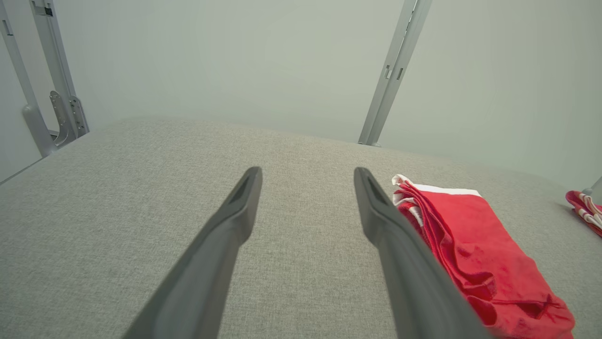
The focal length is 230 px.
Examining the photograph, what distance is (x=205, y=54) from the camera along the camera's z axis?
0.602 m

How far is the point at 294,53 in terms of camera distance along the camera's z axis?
606 millimetres

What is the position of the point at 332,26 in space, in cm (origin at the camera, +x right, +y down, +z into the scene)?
(7.9, -34.3, 56.8)

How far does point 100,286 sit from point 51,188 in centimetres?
14.8

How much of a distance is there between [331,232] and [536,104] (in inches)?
32.45

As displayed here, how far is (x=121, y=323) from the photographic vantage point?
0.500 feet

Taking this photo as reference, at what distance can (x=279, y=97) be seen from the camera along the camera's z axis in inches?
26.35

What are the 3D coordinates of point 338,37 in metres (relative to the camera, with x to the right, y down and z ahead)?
(0.095, -0.323, 0.584)

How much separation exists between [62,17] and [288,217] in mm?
782

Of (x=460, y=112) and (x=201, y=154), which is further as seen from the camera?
(x=460, y=112)

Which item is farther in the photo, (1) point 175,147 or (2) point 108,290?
(1) point 175,147

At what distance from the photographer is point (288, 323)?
17.4 cm

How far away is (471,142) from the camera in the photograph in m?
0.728

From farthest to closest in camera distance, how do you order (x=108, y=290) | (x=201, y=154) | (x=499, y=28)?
(x=499, y=28) → (x=201, y=154) → (x=108, y=290)

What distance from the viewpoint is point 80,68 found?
61.1 cm

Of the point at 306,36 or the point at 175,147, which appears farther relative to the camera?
the point at 306,36

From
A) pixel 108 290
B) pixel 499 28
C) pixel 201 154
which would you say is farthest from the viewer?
pixel 499 28

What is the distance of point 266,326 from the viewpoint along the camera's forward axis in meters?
0.169

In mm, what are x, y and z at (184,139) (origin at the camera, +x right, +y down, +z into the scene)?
(-183, -36, 356)

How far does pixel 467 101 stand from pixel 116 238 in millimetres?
834

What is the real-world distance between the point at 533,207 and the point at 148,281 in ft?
1.840

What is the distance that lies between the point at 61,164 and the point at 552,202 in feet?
2.593

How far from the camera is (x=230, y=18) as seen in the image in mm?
552
